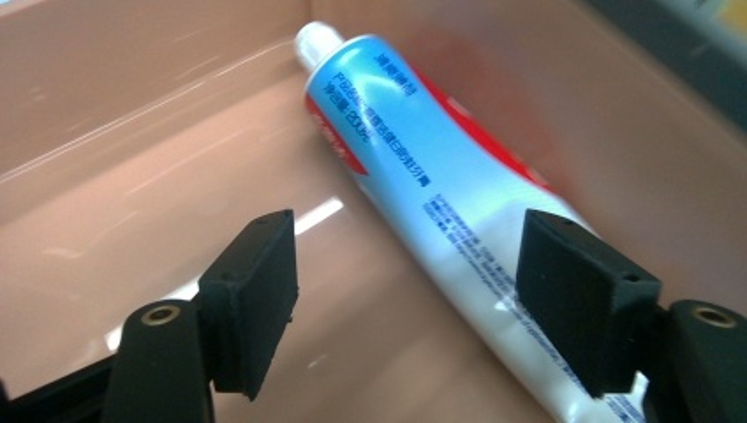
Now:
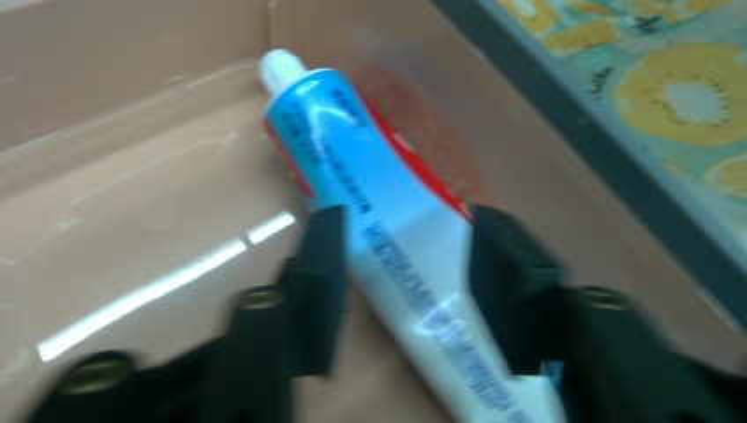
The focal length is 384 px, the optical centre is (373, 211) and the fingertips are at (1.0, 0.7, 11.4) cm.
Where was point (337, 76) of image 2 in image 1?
[378, 42]
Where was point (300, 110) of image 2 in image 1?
[344, 80]
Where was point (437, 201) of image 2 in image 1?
[503, 169]
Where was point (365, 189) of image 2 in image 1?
[420, 161]
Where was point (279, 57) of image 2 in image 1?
[314, 30]
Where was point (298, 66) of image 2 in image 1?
[335, 36]
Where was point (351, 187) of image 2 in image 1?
[407, 159]
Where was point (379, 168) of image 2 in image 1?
[434, 138]
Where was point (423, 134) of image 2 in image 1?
[483, 96]
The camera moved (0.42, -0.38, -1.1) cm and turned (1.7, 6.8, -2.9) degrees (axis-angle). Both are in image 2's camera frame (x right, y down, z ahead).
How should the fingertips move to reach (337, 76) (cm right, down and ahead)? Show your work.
In image 1: (378, 42)
Lens distortion: small
With the camera's turn undone = (378, 42) rotated by (-1.7, -6.8, 2.9) degrees = (341, 54)
Shift in y = 54 - 76 = -22 px
Pixels from centre = 54 - 211 = -157 px
Depth = (focal length · move down - pixels from centre · move ahead) / shift = (384 · (-0.38) - (-157) · (-1.1)) / (-22) = (-145.92 - 172.7) / (-22) = -318.62 / (-22) = 14.5 cm
Right of the camera = (x - centre x) · depth / focal length = (337 - 373) · 14.5 / 384 = -1.4 cm
Down from the camera = (y - centre y) · depth / focal length = (76 - 211) · 14.5 / 384 = -5.1 cm
From the fingertips = (right, down, depth) - fingertips = (-1.4, -5.1, 14.5) - (1.0, 0.7, 11.4) = (-2.4, -5.8, 3.1) cm
If I closed now, would that point be between the fingertips? no
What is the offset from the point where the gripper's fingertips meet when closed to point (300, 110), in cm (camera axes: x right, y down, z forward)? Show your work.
In image 1: (344, 80)
Lens distortion: small
With the camera's turn undone = (344, 80) rotated by (-1.7, -6.8, 2.9) degrees = (305, 88)
Shift in y = 88 - 110 = -22 px
Pixels from centre = 88 - 211 = -123 px
Depth = (focal length · move down - pixels from centre · move ahead) / shift = (384 · (-0.38) - (-123) · (-1.1)) / (-22) = (-145.92 - 135.3) / (-22) = -281.22 / (-22) = 12.8 cm
Right of the camera = (x - centre x) · depth / focal length = (300 - 373) · 12.8 / 384 = -2.4 cm
Down from the camera = (y - centre y) · depth / focal length = (110 - 211) · 12.8 / 384 = -3.4 cm
From the fingertips = (right, down, depth) - fingertips = (-2.4, -3.4, 12.8) - (1.0, 0.7, 11.4) = (-3.4, -4.1, 1.4) cm
If I closed now, would that point be between the fingertips? no
